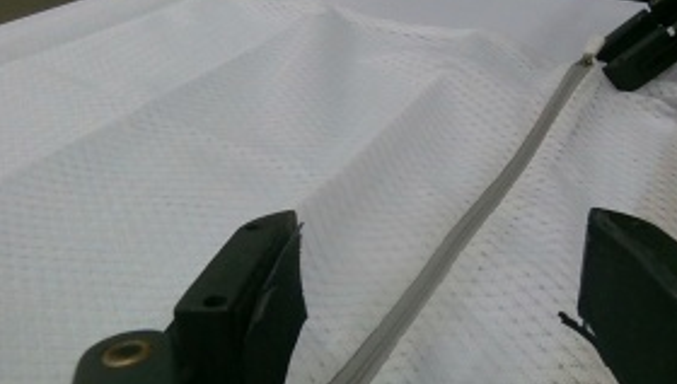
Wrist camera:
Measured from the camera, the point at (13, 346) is 0.202 metres away.
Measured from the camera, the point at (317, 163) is 0.274 metres away.
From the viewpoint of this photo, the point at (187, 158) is 0.289 metres away.
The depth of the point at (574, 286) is 0.195 metres.
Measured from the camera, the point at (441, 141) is 0.280 metres away.
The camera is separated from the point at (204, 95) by 0.340 metres.
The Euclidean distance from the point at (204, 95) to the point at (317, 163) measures 0.109 metres.
